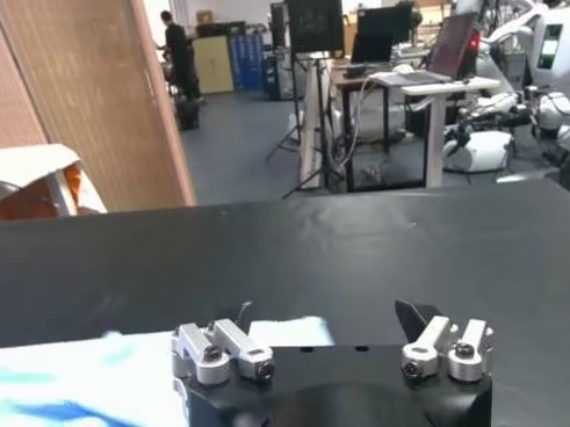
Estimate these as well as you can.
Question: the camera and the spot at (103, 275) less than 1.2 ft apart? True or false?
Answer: false

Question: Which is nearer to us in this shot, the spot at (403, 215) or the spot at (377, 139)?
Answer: the spot at (403, 215)

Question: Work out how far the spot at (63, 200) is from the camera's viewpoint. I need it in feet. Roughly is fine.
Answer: 4 ft

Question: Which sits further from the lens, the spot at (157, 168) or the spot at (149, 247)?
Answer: the spot at (157, 168)

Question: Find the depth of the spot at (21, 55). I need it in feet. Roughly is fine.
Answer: 5 ft

